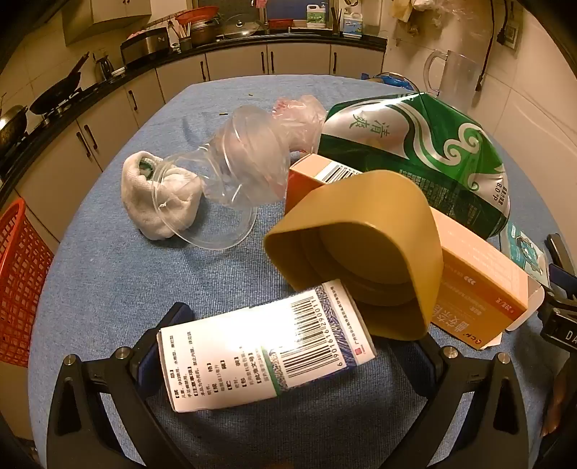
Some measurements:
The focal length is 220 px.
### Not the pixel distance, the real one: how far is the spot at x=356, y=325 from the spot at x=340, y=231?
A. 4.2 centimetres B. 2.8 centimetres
A.

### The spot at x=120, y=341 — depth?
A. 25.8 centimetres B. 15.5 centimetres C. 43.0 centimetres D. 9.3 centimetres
D.

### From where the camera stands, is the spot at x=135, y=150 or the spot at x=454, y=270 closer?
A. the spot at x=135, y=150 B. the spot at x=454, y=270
B.

